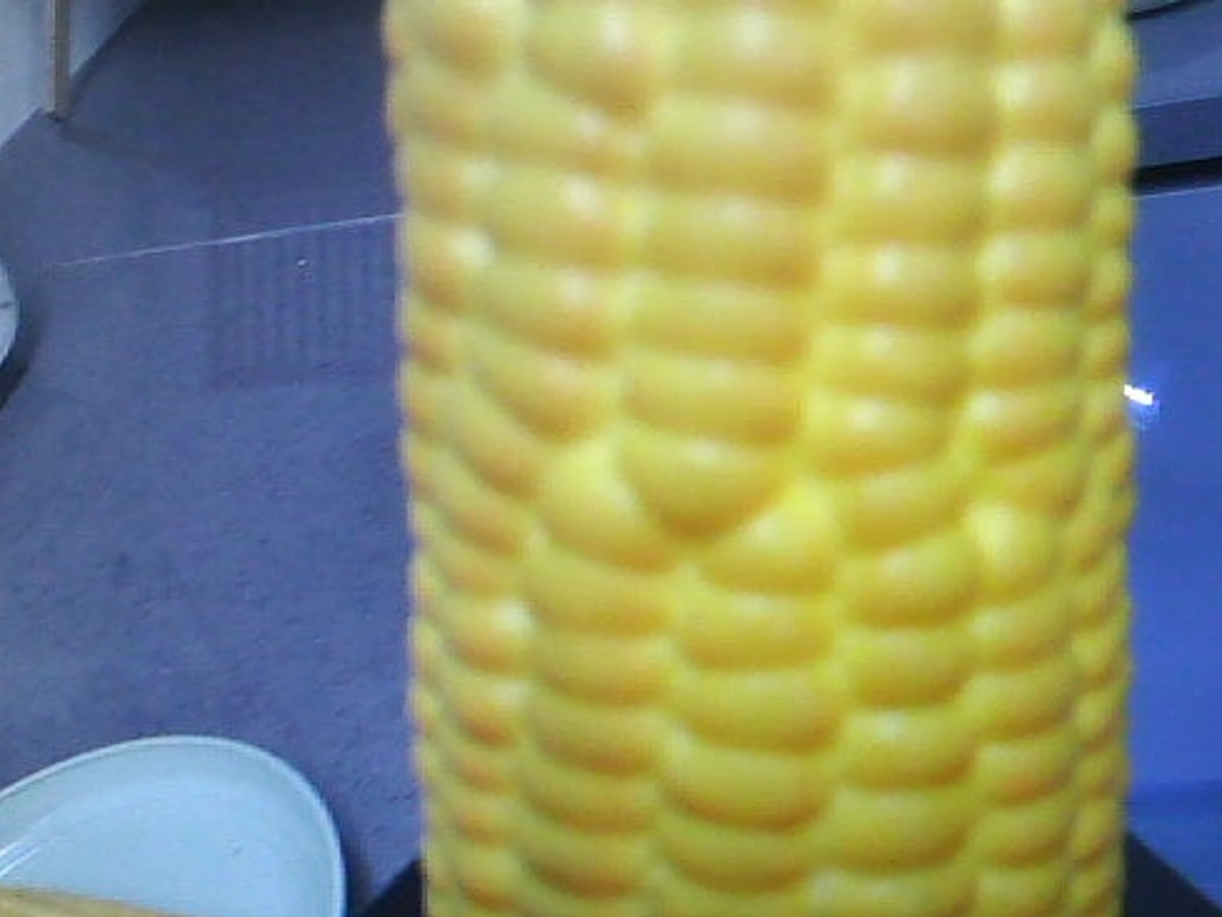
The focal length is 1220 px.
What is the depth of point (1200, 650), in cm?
110.3
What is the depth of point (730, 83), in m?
0.06
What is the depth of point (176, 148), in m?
0.84
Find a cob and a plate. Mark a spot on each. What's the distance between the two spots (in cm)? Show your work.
Cob: pixel (770, 451), depth ≈ 6.8 cm
Plate: pixel (186, 825), depth ≈ 45.5 cm
Offset in the image plane ≈ 23.7 cm
Depth offset = 45.5 - 6.8 = 38.7 cm
Distance = √(offset in the image plane² + depth offset²) = √(23.7² + 38.7²) = 45.4 cm
